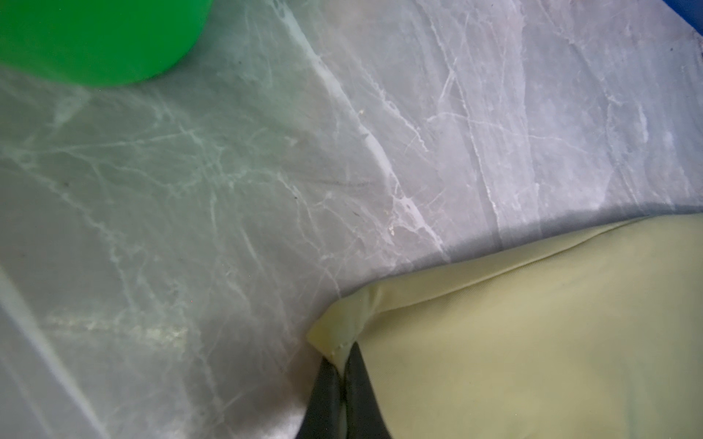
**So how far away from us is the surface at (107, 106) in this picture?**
8.1 cm.

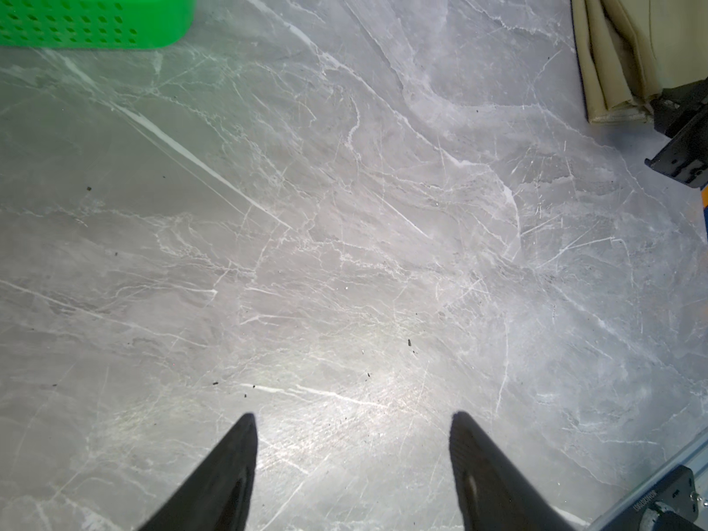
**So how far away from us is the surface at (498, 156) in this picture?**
30.6 cm.

